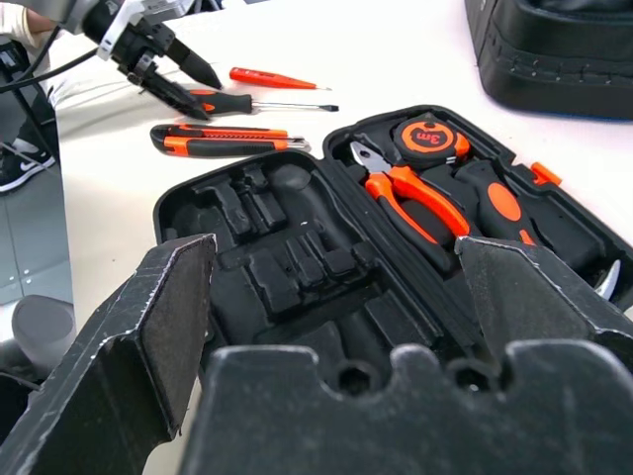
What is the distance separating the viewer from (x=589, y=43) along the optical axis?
350mm

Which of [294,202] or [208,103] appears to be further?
[208,103]

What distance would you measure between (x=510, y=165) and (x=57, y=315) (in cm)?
46.4

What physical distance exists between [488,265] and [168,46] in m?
0.408

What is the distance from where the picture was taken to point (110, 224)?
329 mm

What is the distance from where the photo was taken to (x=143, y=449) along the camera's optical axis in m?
0.063

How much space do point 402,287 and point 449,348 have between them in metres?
0.047

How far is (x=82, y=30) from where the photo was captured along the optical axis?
1.205ft

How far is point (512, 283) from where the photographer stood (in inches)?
3.00

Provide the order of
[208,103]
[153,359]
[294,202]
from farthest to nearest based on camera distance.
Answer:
1. [208,103]
2. [294,202]
3. [153,359]

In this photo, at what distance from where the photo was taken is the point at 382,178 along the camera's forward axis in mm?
311

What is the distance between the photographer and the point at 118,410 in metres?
0.057

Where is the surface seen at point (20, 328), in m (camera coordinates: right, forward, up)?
(-0.286, 0.381, -0.092)

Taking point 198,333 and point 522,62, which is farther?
point 522,62

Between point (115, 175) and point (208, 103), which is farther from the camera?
point (208, 103)

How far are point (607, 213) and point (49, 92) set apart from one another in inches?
23.49

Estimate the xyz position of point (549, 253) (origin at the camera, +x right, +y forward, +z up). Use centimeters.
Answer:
(4.4, 7.3, -0.4)

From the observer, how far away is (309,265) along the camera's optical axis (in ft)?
0.866

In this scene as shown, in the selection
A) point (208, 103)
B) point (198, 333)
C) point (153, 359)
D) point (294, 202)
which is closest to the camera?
point (153, 359)

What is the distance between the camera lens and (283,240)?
0.296m

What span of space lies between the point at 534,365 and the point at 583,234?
0.278 metres

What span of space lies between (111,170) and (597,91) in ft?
1.548

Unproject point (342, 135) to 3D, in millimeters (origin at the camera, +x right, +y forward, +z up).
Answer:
(27, 357, 90)
